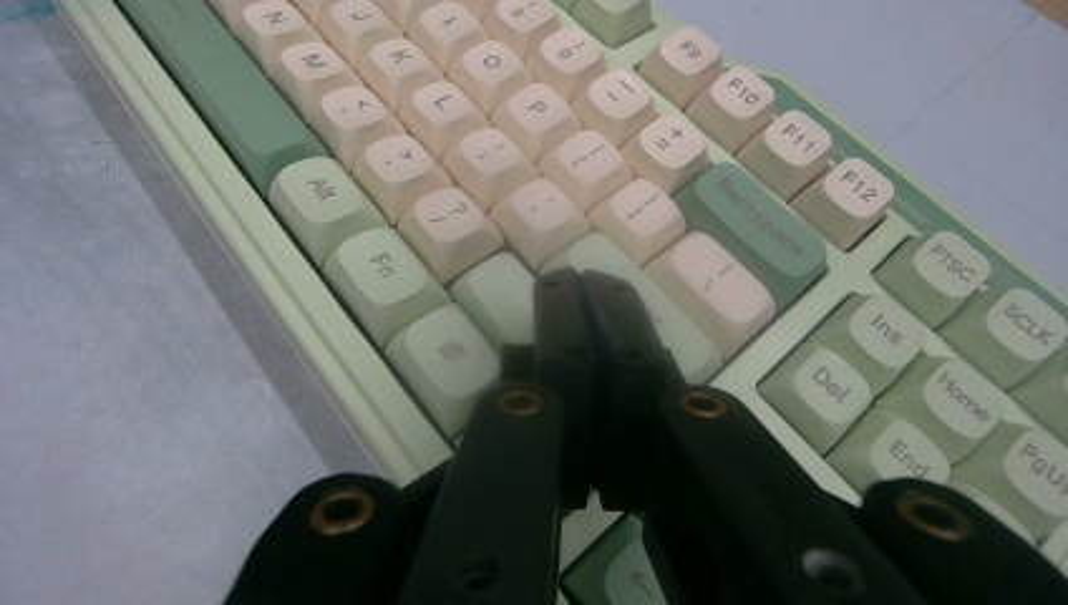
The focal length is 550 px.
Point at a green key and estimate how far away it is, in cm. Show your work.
Position in the image: (729, 207)
Endpoints: (696, 180), (813, 284)
Apparent size = sqrt((813 - 696)^2 + (284 - 180)^2) = 157 px
Real size ≈ 3.6 cm
Distance from the camera = focal length * real size / apparent size = 550 * 3.6 / 157 = 12.6 cm
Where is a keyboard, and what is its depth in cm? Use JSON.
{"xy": [424, 149], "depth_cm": 12.8}
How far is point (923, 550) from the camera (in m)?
0.05
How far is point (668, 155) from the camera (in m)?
0.13
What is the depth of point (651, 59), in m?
0.15
